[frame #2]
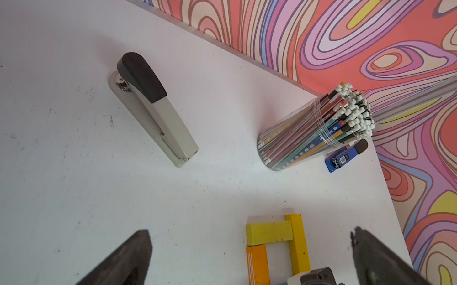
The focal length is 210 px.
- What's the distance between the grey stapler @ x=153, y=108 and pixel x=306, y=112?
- ~21.7 centimetres
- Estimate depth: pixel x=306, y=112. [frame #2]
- ~31.4 centimetres
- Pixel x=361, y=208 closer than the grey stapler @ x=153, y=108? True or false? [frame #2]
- false
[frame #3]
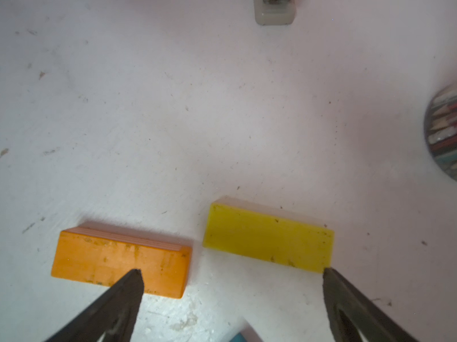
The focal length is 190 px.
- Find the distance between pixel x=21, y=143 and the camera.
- ~15.1 centimetres
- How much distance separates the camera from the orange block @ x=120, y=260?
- ~13.1 centimetres
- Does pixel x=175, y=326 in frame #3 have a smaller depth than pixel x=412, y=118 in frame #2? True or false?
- true
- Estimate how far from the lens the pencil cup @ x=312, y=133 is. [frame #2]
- ~30.3 centimetres
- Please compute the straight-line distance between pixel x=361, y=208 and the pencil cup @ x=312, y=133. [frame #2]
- ~35.5 centimetres
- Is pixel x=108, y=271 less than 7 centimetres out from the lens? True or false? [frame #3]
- false
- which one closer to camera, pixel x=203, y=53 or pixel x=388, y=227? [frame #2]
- pixel x=203, y=53
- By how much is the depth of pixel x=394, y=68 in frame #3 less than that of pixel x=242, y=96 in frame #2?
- 26.3 centimetres
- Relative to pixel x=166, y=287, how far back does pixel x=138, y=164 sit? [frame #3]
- ~2.1 centimetres
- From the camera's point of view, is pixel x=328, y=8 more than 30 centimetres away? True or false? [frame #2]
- true
